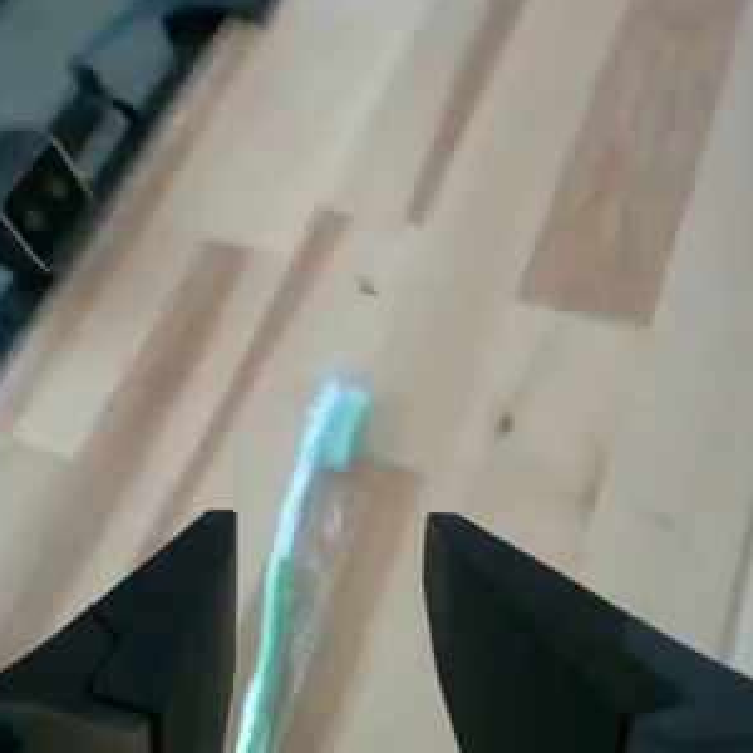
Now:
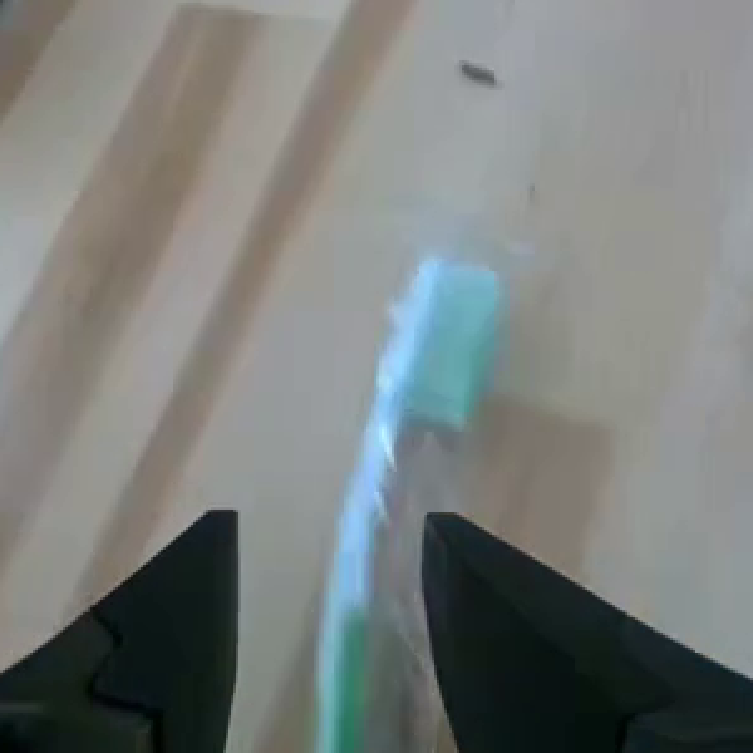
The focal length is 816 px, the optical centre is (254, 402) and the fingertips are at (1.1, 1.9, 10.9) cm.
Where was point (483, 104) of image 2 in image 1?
[368, 305]
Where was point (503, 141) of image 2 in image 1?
[377, 325]
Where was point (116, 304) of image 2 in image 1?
[162, 406]
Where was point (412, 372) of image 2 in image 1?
[320, 442]
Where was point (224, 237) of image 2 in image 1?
[223, 371]
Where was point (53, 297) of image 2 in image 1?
[123, 403]
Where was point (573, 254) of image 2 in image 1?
[408, 384]
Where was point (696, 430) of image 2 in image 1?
[463, 472]
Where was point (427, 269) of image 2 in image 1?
[331, 388]
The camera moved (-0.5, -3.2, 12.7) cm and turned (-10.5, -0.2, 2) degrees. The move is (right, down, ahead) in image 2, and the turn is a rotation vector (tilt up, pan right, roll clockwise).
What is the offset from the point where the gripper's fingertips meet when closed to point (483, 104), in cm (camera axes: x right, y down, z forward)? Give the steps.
Match in image 1: (368, 305)
Lens distortion: small
With the camera's turn undone = (368, 305) rotated by (10.5, 0.2, -2) degrees = (369, 144)
Disparity in x = 369 - 483 = -114 px
Pixels from centre = 369 - 254 = 115 px
Depth = (focal length × move right - pixels from centre × move ahead) / disparity = (816 × (-0.5) - 115 × 12.7) / (-114) = (-408 - 1460.5) / (-114) = -1868.5 / (-114) = 16.4 cm
Right of the camera = (x - centre x) × depth / focal length = (483 - 254) × 16.4 / 816 = 4.6 cm
Down from the camera = (y - centre y) × depth / focal length = (104 - 402) × 16.4 / 816 = -6.0 cm
From the fingertips = (right, down, depth) - fingertips = (4.6, -6.0, 16.4) - (1.1, 1.9, 10.9) = (3.5, -7.9, 5.5) cm
Between the fingers? no
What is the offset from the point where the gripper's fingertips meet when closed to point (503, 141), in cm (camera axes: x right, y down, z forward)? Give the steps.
Match in image 1: (377, 325)
Lens distortion: small
With the camera's turn undone = (377, 325) rotated by (10.5, 0.2, -2) degrees = (379, 165)
Disparity in x = 379 - 503 = -124 px
Pixels from centre = 379 - 254 = 125 px
Depth = (focal length × move right - pixels from centre × move ahead) / disparity = (816 × (-0.5) - 125 × 12.7) / (-124) = (-408 - 1587.5) / (-124) = -1995.5 / (-124) = 16.1 cm
Right of the camera = (x - centre x) × depth / focal length = (503 - 254) × 16.1 / 816 = 4.9 cm
Down from the camera = (y - centre y) × depth / focal length = (141 - 402) × 16.1 / 816 = -5.1 cm
From the fingertips = (right, down, depth) - fingertips = (4.9, -5.1, 16.1) - (1.1, 1.9, 10.9) = (3.8, -7.0, 5.2) cm
Between the fingers? no
